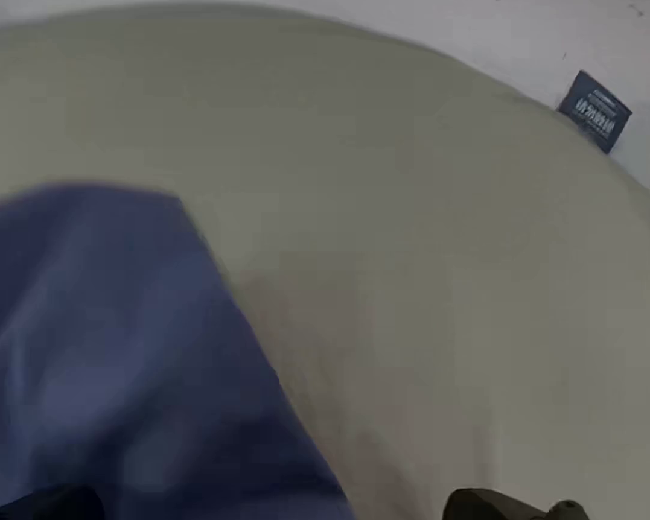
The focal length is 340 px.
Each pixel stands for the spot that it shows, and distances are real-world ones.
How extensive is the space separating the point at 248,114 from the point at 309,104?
0.152ft

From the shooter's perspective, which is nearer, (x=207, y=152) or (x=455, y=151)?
(x=207, y=152)

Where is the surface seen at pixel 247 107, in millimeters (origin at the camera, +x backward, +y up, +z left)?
(-197, 96, 44)

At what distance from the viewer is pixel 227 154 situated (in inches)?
6.46

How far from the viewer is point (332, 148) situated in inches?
7.42

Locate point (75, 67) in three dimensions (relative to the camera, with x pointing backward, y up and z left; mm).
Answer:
(-205, 171, 190)

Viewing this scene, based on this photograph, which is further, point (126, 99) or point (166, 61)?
point (166, 61)

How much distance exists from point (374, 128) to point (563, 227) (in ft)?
0.53

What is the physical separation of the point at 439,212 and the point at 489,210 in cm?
4.5

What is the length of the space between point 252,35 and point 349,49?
0.343 feet

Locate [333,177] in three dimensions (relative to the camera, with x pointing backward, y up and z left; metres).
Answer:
(-0.172, 0.042, -0.005)

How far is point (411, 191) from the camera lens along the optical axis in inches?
7.28

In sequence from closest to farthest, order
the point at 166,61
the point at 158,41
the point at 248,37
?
the point at 166,61, the point at 158,41, the point at 248,37

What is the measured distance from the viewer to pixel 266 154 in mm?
171

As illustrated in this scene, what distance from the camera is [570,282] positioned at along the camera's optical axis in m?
0.19

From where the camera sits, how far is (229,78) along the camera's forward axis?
0.723 feet

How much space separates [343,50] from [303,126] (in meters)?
0.20

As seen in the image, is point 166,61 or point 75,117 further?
point 166,61

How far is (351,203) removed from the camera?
165 millimetres

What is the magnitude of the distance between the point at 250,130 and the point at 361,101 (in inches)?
4.11

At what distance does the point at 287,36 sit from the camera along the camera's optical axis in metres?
0.32

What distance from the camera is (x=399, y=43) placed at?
44.4cm

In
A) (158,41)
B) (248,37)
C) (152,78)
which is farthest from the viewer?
(248,37)
